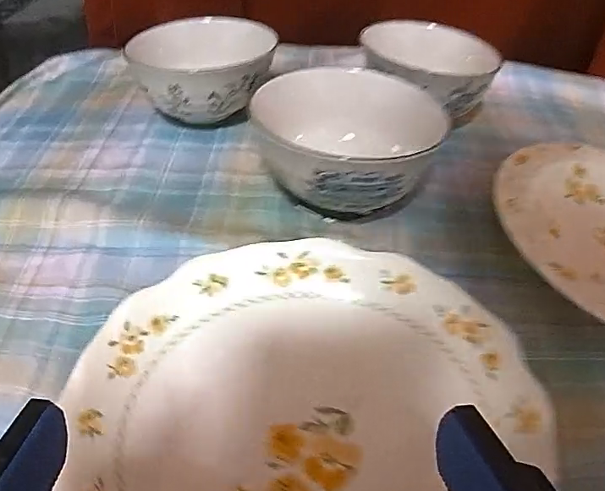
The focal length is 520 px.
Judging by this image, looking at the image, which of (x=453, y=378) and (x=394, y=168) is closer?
(x=453, y=378)

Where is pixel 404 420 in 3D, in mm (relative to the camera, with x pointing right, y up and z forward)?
(48, -81, 231)

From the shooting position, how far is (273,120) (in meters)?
0.35

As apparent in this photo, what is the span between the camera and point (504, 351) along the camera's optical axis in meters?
0.24

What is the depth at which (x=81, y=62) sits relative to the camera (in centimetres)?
58.7

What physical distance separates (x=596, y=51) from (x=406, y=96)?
1.203 ft

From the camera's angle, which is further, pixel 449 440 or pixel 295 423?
pixel 295 423

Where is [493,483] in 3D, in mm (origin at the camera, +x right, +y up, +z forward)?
(34, -41, 80)

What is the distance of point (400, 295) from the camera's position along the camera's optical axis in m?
0.28

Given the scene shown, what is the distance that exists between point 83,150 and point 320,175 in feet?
0.78

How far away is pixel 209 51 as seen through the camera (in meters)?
0.45

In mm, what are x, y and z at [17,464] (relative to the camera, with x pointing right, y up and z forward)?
(-48, -38, 74)

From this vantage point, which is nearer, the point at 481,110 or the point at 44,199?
the point at 44,199

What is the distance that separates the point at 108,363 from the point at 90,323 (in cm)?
5.8

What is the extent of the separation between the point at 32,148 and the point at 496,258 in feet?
1.31

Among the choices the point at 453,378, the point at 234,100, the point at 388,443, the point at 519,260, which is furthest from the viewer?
the point at 234,100

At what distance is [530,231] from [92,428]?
28.8 cm

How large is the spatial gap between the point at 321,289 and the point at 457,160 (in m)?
0.21

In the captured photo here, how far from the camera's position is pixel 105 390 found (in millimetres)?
210

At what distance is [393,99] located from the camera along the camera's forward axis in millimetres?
362

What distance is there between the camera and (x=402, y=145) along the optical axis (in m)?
0.36

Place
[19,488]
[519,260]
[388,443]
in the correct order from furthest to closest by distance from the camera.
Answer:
[519,260] > [388,443] > [19,488]

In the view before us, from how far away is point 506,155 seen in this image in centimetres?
43.8
